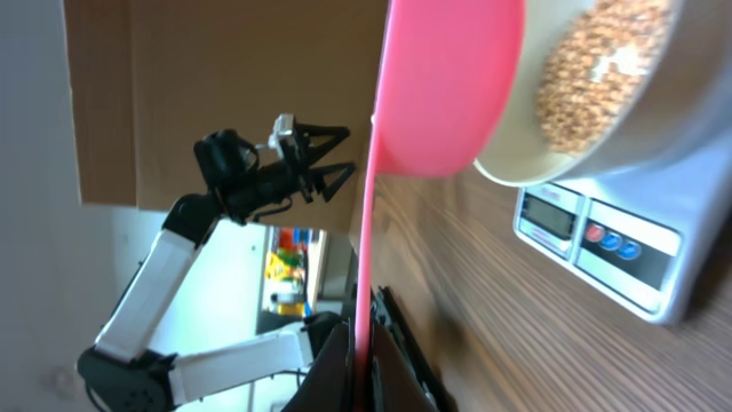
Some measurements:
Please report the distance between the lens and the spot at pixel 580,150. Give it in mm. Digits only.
244
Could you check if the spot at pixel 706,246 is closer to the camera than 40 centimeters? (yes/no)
Yes
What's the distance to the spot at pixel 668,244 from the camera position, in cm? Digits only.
21.3
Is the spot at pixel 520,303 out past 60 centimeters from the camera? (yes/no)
No
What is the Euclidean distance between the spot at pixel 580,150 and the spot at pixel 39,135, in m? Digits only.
2.813
